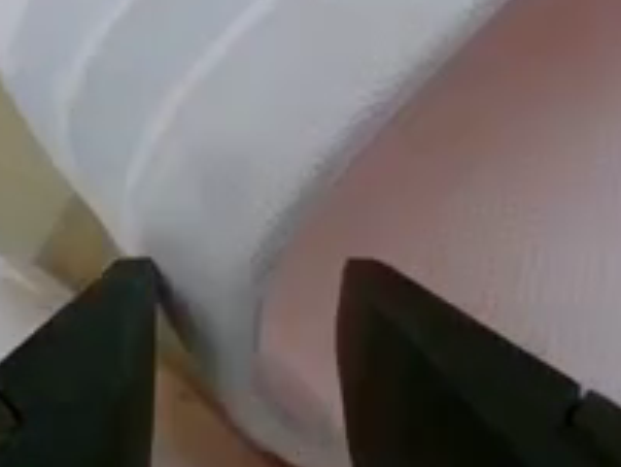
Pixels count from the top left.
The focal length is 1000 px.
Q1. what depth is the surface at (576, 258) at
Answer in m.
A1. It's roughly 0.166 m from the lens.

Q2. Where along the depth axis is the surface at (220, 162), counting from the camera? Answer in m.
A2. About 0.111 m.

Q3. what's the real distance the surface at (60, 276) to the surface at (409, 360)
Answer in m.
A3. Around 0.171 m.

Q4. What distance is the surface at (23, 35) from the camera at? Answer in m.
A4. About 0.140 m from the camera.

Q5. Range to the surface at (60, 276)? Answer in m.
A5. 0.243 m.

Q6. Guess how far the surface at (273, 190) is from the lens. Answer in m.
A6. 0.106 m from the camera.

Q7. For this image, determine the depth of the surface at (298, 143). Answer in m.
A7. I'd say 0.106 m.

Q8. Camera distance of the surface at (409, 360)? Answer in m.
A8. Depth: 0.086 m.

